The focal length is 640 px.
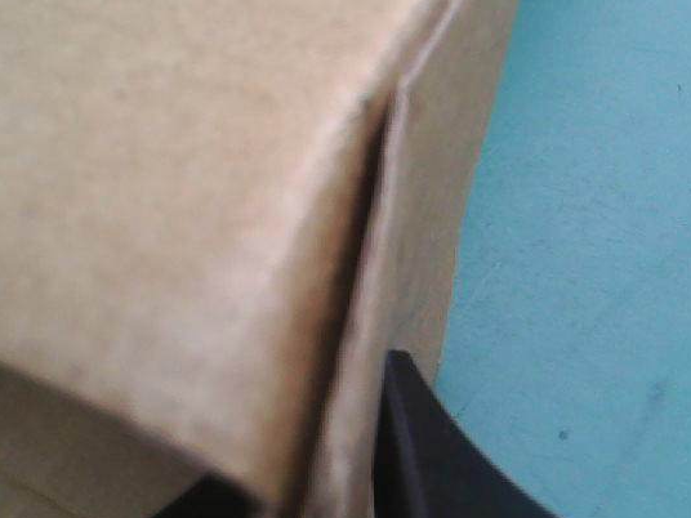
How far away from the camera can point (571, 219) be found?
0.852ft

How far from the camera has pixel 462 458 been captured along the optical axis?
0.275 feet

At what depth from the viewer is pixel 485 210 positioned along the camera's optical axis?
10.44 inches

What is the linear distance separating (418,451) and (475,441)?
0.15 m

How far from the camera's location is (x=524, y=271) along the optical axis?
0.25m

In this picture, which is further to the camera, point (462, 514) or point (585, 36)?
point (585, 36)

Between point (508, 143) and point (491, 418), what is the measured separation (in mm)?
119

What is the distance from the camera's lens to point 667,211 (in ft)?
0.84

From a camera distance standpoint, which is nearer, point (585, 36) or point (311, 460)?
point (311, 460)

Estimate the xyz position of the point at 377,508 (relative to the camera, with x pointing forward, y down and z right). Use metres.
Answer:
(0.107, 0.041, 0.005)

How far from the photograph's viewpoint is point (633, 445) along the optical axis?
222mm

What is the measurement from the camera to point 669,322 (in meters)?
0.24

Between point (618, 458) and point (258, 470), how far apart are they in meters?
0.18

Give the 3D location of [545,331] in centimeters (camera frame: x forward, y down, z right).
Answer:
(24.2, 2.7, 7.5)

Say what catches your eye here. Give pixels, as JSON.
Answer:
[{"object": "box", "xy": [129, 142]}]

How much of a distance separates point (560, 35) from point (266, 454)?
27.8cm

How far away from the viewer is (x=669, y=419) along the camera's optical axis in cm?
22.4

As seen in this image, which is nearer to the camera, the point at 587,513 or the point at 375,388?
the point at 375,388
